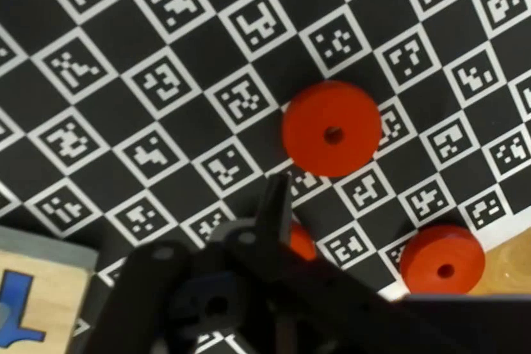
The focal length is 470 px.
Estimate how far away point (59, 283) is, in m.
0.17
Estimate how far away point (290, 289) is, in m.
0.09
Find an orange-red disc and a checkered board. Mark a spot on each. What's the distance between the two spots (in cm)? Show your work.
Orange-red disc: at (332, 125), depth ≈ 17.0 cm
Checkered board: at (127, 42), depth ≈ 15.9 cm
Gap across the image ≈ 7.5 cm
Depth gap = 17.0 - 15.9 = 1.1 cm
Total distance = √(gap across the image² + depth gap²) = √(7.5² + 1.1²) = 7.6 cm
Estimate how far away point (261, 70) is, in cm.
16.9
